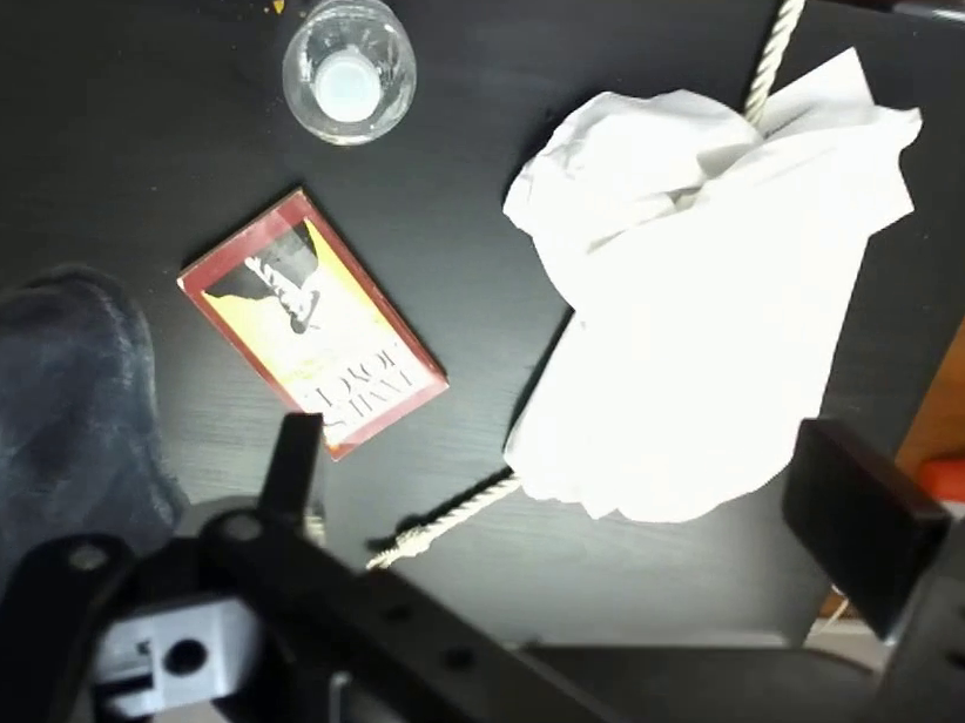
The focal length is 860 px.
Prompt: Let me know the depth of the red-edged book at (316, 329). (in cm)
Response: 63.7 centimetres from the camera.

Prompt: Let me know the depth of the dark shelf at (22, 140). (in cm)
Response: 57.6 centimetres from the camera.

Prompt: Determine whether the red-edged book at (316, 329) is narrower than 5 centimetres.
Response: no

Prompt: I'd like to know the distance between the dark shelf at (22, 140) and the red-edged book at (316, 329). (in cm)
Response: Around 23.6 centimetres.

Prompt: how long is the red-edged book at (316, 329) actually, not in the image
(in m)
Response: It comes to about 0.193 metres.

